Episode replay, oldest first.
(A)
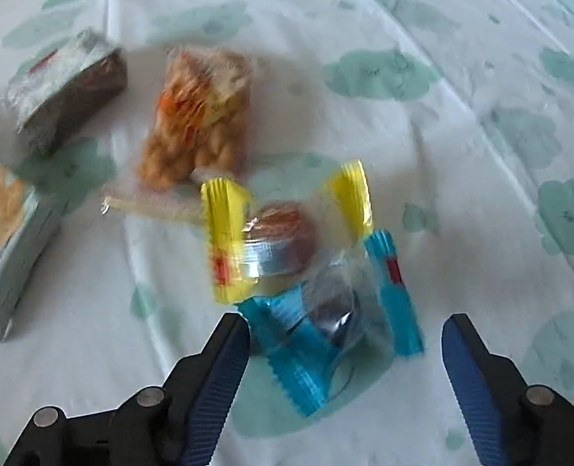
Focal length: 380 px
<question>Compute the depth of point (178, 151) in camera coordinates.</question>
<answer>Point (178, 151) sits about 14.1 centimeters away.</answer>
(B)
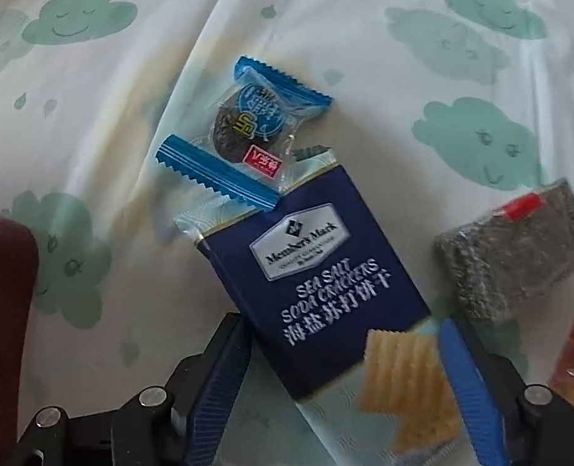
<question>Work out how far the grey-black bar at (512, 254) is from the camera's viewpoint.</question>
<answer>11.4 centimeters or so.</answer>
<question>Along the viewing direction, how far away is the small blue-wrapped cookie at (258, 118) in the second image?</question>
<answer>12.6 centimeters, roughly.</answer>
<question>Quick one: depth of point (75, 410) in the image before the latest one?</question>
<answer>Around 11.2 centimeters.</answer>
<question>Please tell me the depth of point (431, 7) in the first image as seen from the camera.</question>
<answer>The camera is 24.2 centimeters from point (431, 7) in the first image.</answer>
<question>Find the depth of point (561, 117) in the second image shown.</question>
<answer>The camera is 15.9 centimeters from point (561, 117) in the second image shown.</answer>
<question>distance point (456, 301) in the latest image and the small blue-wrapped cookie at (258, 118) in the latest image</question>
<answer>About 10.0 centimeters apart.</answer>
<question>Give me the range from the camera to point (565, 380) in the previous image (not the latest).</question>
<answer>The depth is 12.6 centimeters.</answer>
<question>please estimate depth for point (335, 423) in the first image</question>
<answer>It's 11.9 centimeters away.</answer>
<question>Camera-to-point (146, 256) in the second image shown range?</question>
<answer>It's about 13.4 centimeters away.</answer>
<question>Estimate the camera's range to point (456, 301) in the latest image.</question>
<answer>Close to 13.6 centimeters.</answer>
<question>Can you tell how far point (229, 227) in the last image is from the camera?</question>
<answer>That's 12.1 centimeters.</answer>
